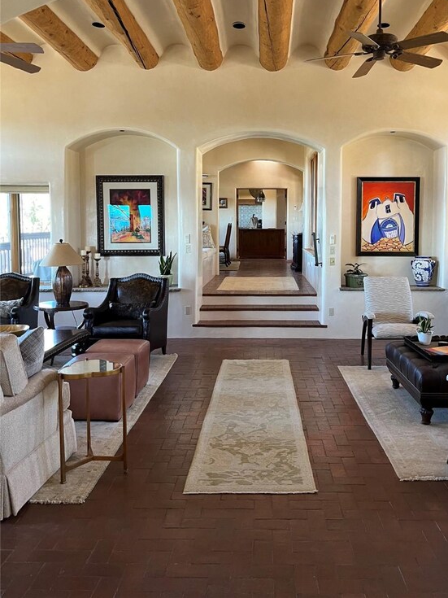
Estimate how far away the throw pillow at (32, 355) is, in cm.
313.7
